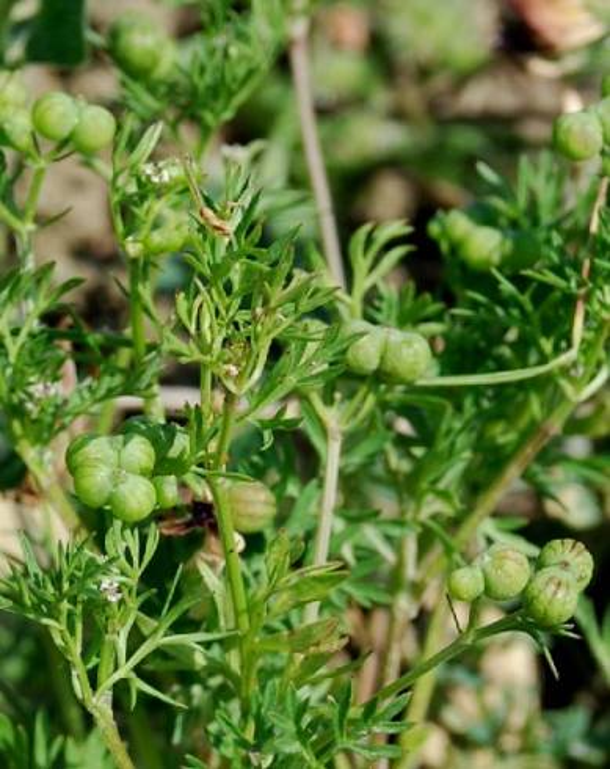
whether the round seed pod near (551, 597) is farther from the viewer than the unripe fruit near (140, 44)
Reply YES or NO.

NO

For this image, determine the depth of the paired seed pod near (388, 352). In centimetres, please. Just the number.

19.0

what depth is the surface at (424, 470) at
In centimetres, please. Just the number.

21.1

